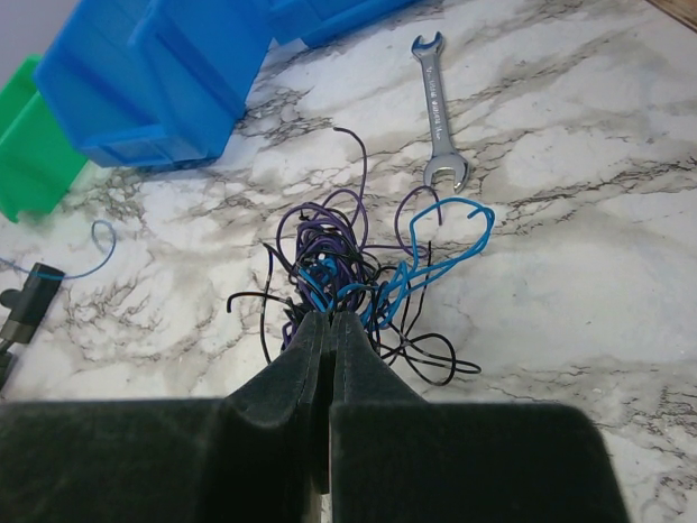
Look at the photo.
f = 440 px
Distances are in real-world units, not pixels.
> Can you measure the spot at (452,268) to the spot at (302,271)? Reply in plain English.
The estimated distance from the spot at (302,271) to the spot at (452,268) is 10.5 cm.
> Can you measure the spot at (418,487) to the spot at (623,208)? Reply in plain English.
The estimated distance from the spot at (623,208) to the spot at (418,487) is 24.0 cm.
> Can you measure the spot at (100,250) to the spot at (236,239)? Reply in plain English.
The estimated distance from the spot at (236,239) to the spot at (100,250) is 17.3 cm.
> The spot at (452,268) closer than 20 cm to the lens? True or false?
false
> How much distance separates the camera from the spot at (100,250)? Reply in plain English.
Along the camera's viewing axis, the spot at (100,250) is 42.6 cm out.
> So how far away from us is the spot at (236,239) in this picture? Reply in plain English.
The camera is separated from the spot at (236,239) by 34.5 cm.
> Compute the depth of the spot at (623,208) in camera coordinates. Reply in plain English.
The camera sees the spot at (623,208) at a depth of 22.2 cm.
